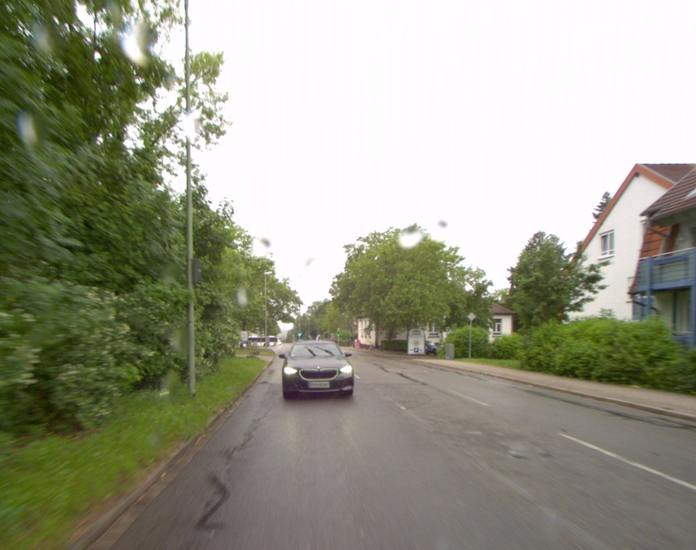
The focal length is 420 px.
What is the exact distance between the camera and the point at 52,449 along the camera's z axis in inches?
181

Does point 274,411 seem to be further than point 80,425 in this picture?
Yes

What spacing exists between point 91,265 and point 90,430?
3.11 metres

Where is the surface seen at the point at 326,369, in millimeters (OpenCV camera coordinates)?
(-646, 2582, 11085)

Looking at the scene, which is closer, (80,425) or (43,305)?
(43,305)

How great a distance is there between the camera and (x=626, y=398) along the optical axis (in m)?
11.6

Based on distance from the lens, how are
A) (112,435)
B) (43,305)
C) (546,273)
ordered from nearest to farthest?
(43,305), (112,435), (546,273)

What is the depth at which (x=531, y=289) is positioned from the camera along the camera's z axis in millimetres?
21081

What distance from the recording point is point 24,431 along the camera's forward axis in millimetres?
4428

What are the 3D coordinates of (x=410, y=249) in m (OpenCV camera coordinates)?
(5.82, -2.27, 43.08)

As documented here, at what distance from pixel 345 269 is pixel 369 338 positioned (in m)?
14.2

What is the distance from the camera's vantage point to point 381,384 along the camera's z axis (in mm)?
14521

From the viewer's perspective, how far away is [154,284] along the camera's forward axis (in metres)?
9.15

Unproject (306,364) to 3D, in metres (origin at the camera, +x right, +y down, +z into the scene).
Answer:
(-1.19, 2.45, 11.19)

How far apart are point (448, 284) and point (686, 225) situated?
24.4m

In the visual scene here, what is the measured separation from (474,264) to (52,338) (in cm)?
3903

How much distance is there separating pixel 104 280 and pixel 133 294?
795 millimetres

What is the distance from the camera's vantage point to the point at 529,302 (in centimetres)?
1995

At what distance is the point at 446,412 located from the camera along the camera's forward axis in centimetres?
902

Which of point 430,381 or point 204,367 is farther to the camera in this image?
point 430,381

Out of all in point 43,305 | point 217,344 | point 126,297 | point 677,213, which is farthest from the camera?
point 677,213

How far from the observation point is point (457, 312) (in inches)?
1579

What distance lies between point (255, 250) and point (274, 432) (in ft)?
143
